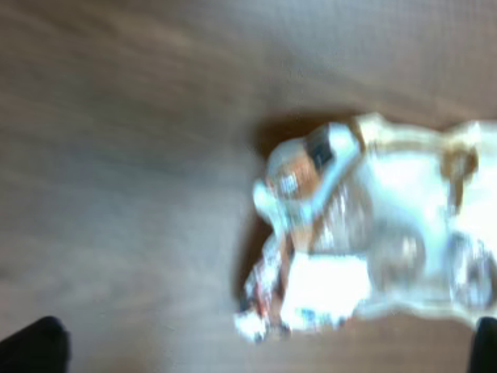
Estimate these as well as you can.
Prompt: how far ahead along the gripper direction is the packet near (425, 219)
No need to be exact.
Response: About 14 centimetres, forward only.

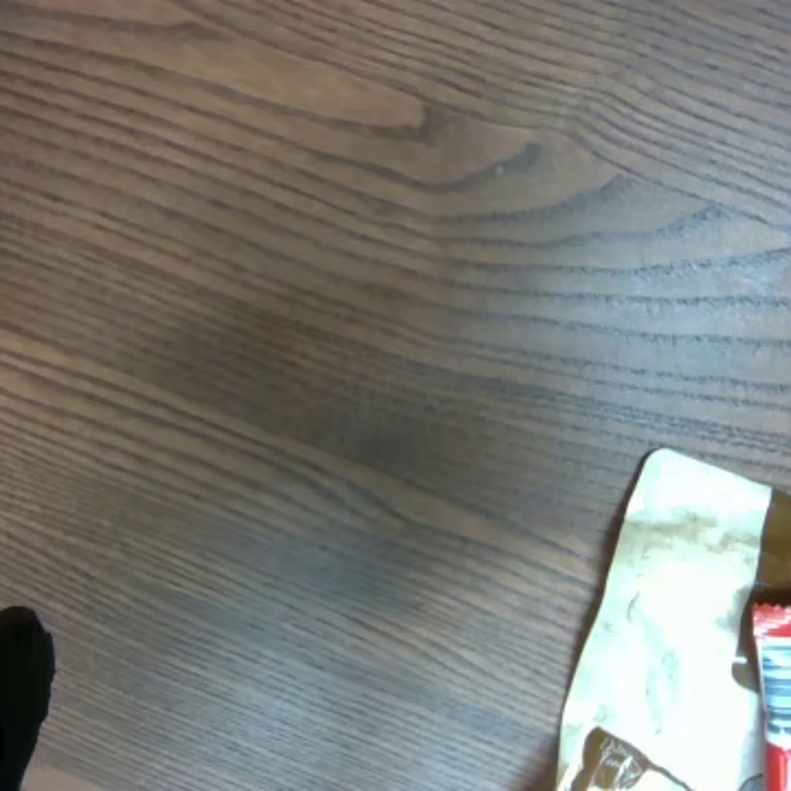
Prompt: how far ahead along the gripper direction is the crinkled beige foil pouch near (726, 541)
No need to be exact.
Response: About 13 centimetres, forward only.

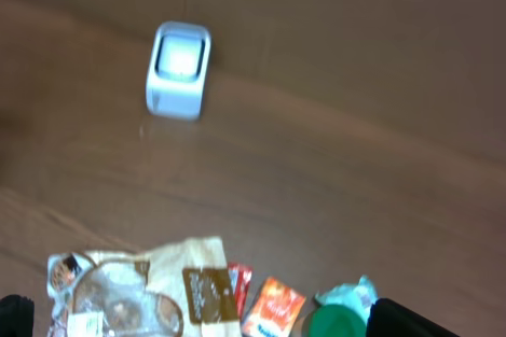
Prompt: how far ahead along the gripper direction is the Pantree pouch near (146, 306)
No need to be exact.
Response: About 25 centimetres, forward only.

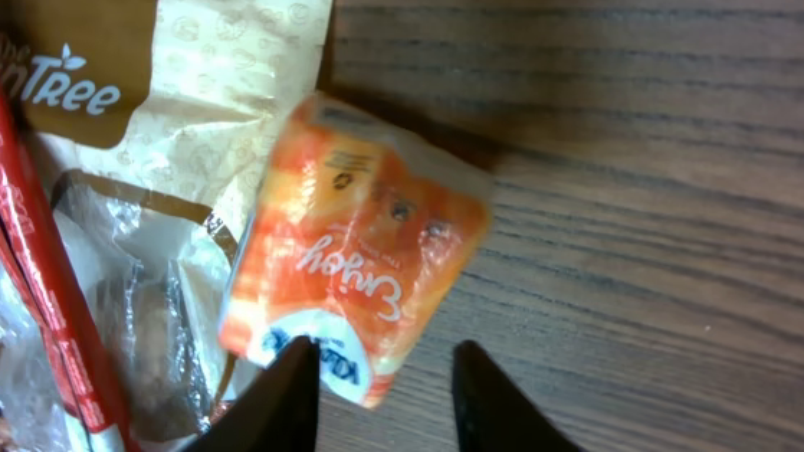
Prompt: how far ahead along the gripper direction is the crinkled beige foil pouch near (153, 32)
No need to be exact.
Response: About 5 centimetres, forward only.

